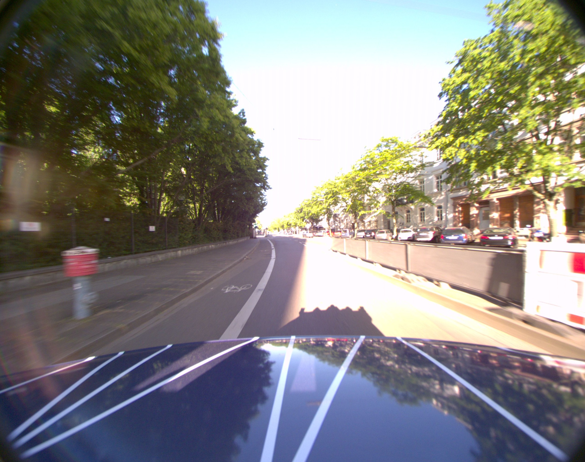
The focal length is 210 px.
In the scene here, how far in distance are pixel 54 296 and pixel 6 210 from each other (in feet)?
9.31

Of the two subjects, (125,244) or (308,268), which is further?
(125,244)

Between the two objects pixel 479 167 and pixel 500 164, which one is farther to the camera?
pixel 479 167

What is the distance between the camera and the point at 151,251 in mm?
10760

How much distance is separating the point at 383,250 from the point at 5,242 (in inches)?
440

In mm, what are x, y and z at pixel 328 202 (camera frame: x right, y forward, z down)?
(7666, 44631, -6719)

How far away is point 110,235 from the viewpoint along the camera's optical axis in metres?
8.59

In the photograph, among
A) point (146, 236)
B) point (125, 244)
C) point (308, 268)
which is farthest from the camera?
point (146, 236)

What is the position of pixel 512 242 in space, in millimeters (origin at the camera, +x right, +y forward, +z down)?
(13857, 12990, 560)

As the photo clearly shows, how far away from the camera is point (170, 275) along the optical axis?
7.82 m

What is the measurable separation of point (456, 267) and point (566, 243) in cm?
1856

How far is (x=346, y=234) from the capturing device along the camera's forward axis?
128 ft

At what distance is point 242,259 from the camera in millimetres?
12914

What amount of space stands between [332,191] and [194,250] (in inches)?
1084

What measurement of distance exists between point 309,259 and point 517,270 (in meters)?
8.97

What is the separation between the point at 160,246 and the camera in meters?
11.9

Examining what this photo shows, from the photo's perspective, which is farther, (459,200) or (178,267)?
(459,200)

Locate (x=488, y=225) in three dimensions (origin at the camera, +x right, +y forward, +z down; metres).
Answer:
(19.11, 20.13, -0.74)

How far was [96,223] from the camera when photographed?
25.8ft

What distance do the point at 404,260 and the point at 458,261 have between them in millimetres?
1703

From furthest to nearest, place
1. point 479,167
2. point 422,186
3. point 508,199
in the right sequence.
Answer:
1. point 422,186
2. point 508,199
3. point 479,167

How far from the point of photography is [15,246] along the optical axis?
19.1ft

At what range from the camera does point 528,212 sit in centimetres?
1699
